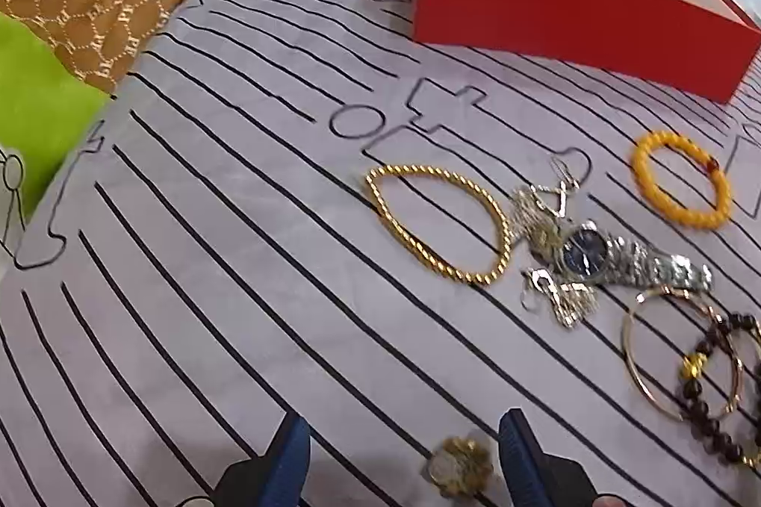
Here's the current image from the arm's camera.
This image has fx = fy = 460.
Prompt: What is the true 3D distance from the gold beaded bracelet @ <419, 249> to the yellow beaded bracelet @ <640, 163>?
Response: approx. 124 mm

